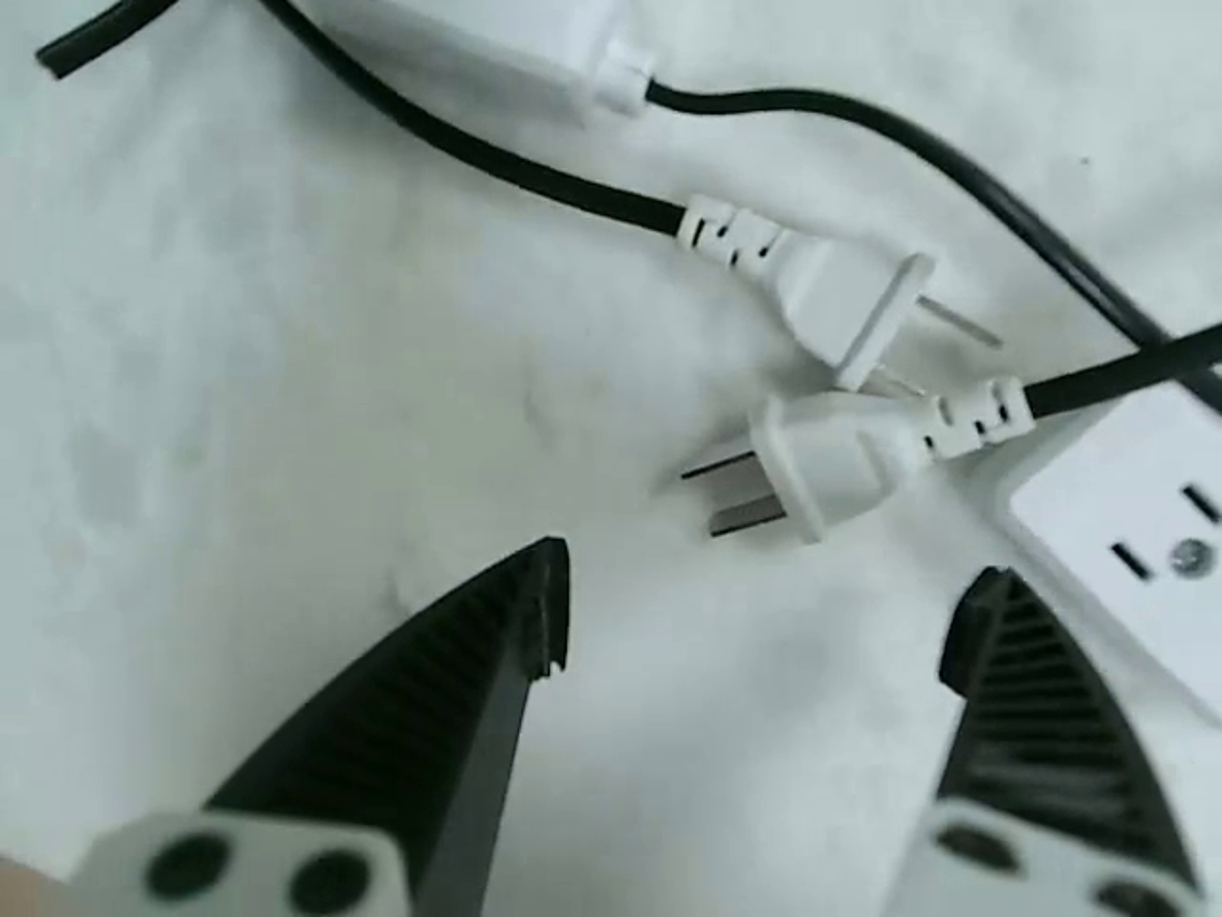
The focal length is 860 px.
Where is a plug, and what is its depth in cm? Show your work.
Pixel: (833, 453)
Edge pixels: (831, 392), (886, 499)
Apparent size = √((886 - 831)² + (499 - 392)²) = 120 px
Real size ≈ 1.9 cm
Depth = focal length · real size / apparent size = 860 · 1.9 / 120 = 13.6 cm
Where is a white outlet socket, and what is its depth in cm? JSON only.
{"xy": [1110, 497], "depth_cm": 11.9}
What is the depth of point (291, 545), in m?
0.169
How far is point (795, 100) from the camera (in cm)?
13.7
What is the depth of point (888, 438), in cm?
13.2
